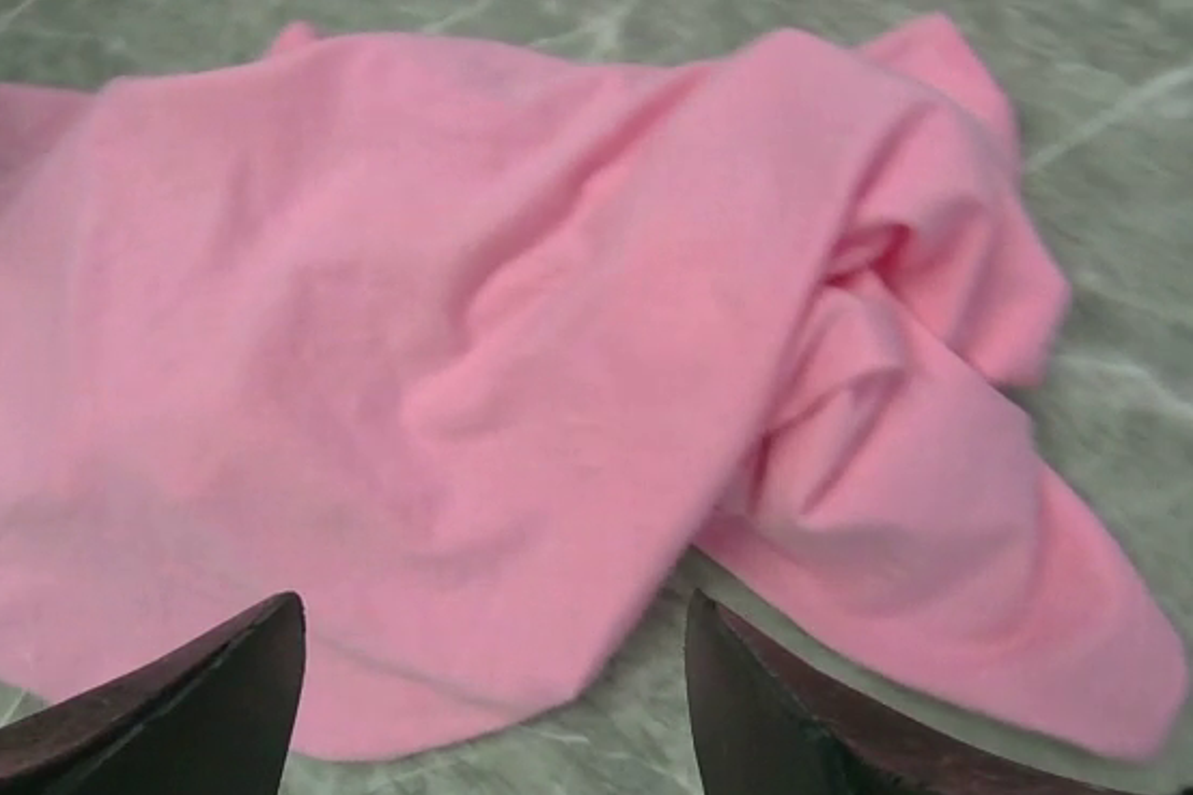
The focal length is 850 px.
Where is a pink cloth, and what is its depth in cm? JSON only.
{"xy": [420, 332], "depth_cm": 28.0}
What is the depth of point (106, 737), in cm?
8.5
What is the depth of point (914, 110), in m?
0.21
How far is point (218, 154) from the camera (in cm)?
28.6
